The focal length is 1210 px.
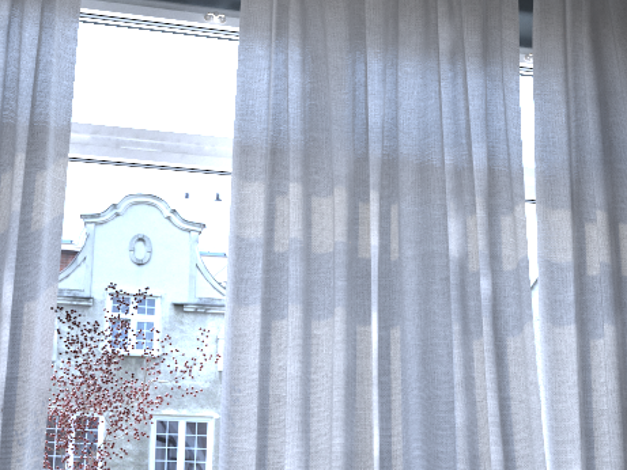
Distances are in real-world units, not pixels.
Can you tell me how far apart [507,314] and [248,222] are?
0.76 m

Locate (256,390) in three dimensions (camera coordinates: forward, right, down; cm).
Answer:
(317, -15, 41)

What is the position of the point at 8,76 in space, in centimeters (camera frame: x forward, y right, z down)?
(327, -79, -41)

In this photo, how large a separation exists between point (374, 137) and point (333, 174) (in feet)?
0.56

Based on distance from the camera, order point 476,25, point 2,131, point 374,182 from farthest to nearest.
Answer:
point 476,25 > point 374,182 > point 2,131

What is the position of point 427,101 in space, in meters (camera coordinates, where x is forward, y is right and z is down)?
(3.50, 0.33, -0.39)

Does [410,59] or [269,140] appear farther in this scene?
[410,59]

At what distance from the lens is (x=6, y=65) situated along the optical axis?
3290 millimetres

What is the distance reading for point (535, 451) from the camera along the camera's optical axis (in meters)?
3.23

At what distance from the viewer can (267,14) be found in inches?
139

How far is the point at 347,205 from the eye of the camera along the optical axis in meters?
3.38

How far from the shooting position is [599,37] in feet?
12.1

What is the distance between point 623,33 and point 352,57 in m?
0.90

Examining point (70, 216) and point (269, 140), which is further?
point (70, 216)

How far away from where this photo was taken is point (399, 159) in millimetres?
3450

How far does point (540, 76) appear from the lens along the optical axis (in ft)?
12.0

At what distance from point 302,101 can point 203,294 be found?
65 cm

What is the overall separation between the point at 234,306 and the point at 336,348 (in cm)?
29

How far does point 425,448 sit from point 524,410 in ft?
0.96

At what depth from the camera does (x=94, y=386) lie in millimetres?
3287

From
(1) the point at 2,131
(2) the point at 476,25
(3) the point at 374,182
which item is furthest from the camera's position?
(2) the point at 476,25

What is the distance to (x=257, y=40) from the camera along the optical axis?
3.50 metres

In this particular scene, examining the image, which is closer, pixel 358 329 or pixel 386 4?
pixel 358 329
